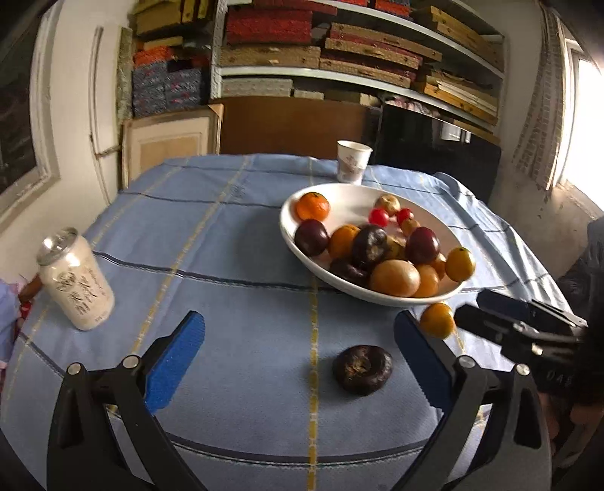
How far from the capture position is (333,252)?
24.2 centimetres

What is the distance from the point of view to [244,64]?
0.915 metres

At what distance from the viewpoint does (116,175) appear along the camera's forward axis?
108.2 centimetres

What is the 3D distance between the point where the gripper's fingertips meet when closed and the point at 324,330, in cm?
8.1

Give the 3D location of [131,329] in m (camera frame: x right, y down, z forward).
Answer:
(-0.159, 0.077, 0.169)

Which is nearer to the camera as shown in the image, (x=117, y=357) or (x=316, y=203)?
(x=117, y=357)

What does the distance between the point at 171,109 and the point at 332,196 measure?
52.76 inches

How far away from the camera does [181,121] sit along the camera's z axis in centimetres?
101.7

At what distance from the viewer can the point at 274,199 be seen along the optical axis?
387mm

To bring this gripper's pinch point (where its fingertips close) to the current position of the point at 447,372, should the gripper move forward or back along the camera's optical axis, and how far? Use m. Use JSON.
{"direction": "back", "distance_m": 0.070}

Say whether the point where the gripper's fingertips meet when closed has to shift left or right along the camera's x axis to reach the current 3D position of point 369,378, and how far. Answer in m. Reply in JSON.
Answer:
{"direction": "right", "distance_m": 0.052}

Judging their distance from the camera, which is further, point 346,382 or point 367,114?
point 367,114

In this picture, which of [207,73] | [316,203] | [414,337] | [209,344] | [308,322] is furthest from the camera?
[207,73]

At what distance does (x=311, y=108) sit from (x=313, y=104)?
0.028 m

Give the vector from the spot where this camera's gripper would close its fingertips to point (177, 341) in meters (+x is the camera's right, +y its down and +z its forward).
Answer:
(-0.050, 0.004, -0.048)

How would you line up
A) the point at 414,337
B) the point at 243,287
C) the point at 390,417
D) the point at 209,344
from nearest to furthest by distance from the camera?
the point at 414,337 → the point at 390,417 → the point at 209,344 → the point at 243,287

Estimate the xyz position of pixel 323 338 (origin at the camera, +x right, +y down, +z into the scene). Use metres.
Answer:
(0.021, 0.078, 0.192)

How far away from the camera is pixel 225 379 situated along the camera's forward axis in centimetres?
15.4

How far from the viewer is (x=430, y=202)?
0.465 m

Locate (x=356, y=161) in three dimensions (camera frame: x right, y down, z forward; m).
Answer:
(0.117, -0.178, 0.440)

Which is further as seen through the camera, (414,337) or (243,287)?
(243,287)

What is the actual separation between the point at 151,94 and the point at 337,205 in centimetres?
146.9

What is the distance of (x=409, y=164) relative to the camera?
115.9 cm

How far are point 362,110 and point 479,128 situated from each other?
2.909 feet

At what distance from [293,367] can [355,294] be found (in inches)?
3.35

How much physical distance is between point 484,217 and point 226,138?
48.55 inches

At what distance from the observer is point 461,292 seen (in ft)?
0.809
